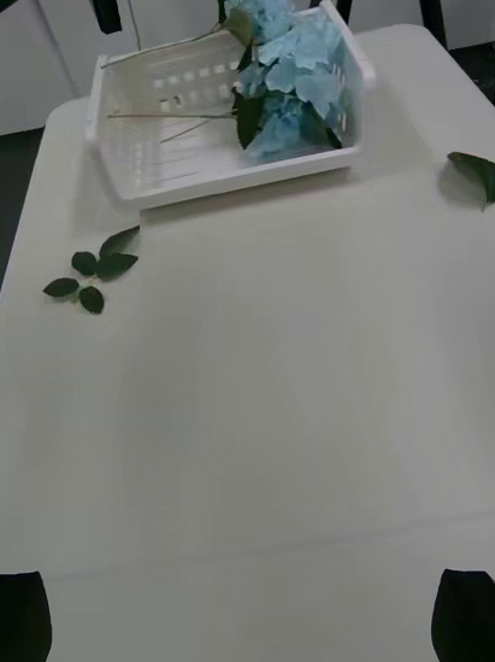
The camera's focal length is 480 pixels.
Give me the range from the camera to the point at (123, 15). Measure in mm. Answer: About 2020 mm from the camera.
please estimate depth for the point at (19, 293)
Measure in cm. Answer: Its depth is about 61.5 cm.
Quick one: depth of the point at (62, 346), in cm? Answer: 54.7 cm from the camera.
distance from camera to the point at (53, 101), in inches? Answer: I'd say 93.1 in.
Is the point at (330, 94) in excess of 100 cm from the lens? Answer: nope
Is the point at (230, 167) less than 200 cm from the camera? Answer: yep
